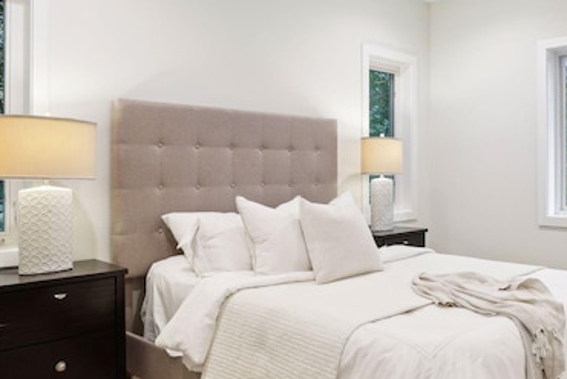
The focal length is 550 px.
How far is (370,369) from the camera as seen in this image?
1749 mm

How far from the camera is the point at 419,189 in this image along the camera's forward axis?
16.4 ft

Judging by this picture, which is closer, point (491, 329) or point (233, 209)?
point (491, 329)

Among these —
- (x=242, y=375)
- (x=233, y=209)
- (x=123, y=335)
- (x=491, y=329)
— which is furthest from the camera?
(x=233, y=209)

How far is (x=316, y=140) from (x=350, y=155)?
51 cm

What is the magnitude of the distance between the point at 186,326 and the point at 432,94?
11.5 feet

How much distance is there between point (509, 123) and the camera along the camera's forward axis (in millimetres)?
4452

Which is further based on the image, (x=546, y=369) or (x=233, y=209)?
(x=233, y=209)

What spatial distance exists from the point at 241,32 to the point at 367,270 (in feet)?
6.14

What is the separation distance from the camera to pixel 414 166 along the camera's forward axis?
195 inches

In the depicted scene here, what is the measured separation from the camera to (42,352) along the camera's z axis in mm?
2525

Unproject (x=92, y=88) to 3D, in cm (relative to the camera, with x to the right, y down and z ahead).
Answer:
(-102, -55, 306)

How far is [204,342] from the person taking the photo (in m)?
2.36

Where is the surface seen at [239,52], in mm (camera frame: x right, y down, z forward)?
(-285, -917, 3706)

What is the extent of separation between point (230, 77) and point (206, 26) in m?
0.35

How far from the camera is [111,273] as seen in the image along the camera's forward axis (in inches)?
106

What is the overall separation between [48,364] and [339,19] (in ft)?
10.2

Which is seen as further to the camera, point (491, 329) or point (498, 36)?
point (498, 36)

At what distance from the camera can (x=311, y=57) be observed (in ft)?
13.5

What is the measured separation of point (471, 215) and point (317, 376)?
10.8ft

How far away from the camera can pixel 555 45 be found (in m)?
4.13

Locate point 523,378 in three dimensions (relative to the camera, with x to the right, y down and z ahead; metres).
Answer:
(0.80, 0.62, 1.78)

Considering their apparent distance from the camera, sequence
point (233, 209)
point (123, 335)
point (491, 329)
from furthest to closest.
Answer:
point (233, 209), point (123, 335), point (491, 329)
